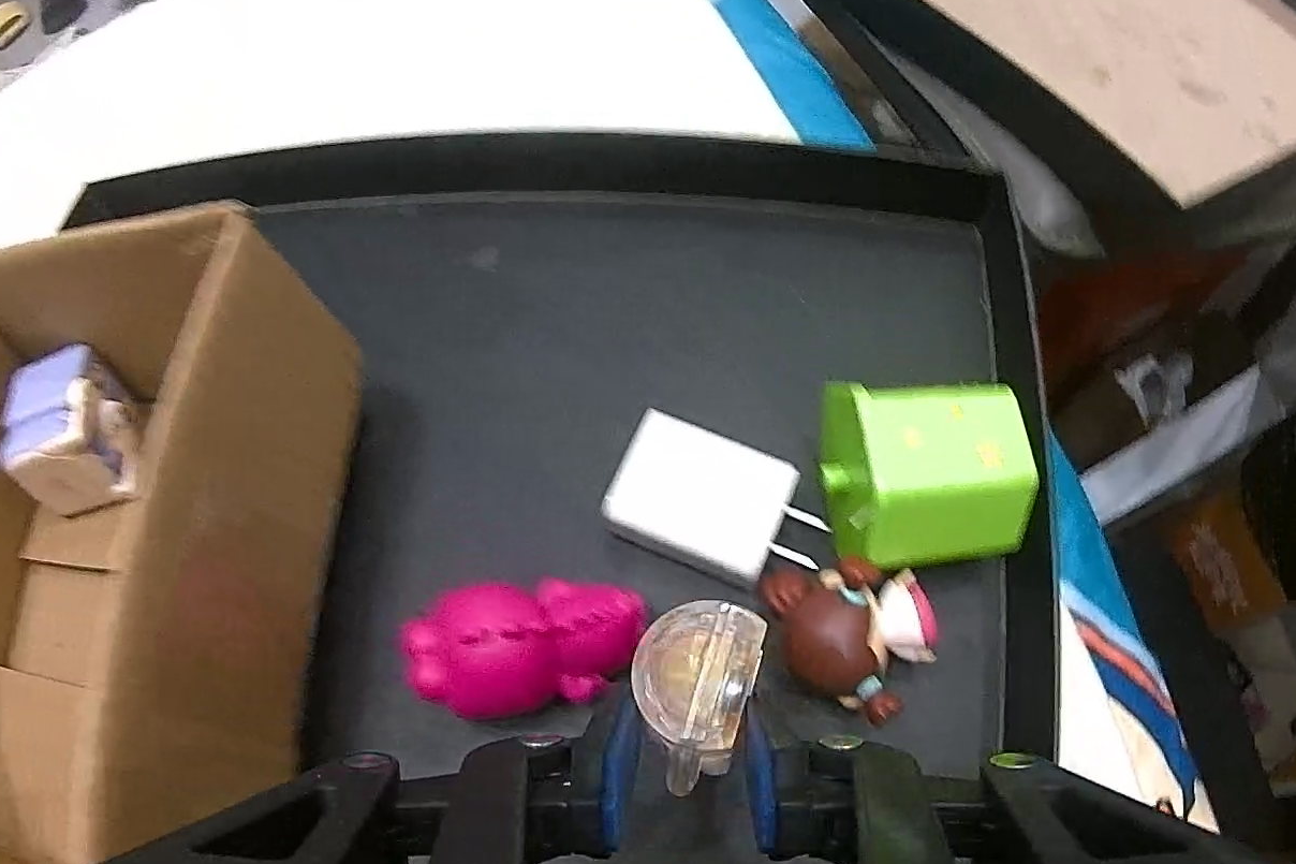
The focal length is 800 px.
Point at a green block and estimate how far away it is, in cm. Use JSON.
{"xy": [930, 471], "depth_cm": 20.8}
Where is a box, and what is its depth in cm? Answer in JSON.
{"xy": [222, 493], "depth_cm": 17.4}
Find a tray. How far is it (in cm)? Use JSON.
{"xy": [565, 321], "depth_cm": 28.3}
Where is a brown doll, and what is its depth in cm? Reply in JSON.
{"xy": [850, 638], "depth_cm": 21.5}
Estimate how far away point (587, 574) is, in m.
0.25
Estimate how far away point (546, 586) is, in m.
0.23
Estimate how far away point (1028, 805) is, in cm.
7.6
